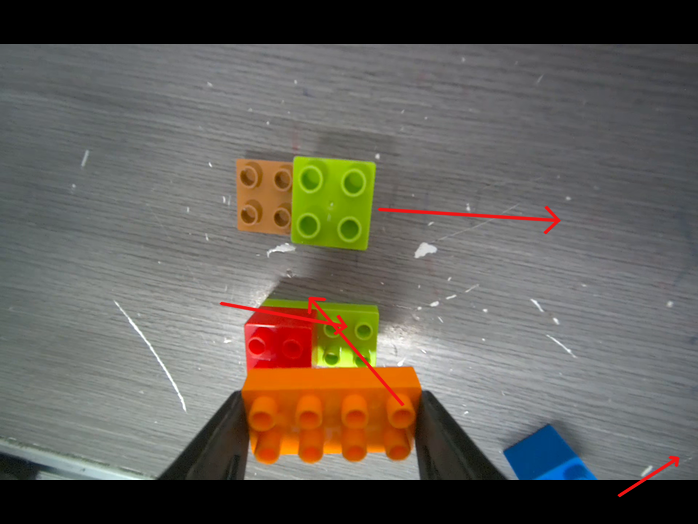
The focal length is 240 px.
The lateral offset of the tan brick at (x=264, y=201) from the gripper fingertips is 3.6 centimeters left.
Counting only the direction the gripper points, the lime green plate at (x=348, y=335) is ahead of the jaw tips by 3.3 centimeters.
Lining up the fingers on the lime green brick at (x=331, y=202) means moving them 0.4 centimeters left and 6.5 centimeters up.
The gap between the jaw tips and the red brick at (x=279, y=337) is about 3.7 centimeters.
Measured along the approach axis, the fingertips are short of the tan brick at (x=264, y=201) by 5.1 centimeters.
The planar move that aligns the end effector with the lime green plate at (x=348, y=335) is 0.3 centimeters right and 0.2 centimeters up.
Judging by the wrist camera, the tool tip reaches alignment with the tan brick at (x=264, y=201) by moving up.
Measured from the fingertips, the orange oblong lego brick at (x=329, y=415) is 0.9 centimeters away.
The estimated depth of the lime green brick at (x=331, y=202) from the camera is 9.3 centimeters.
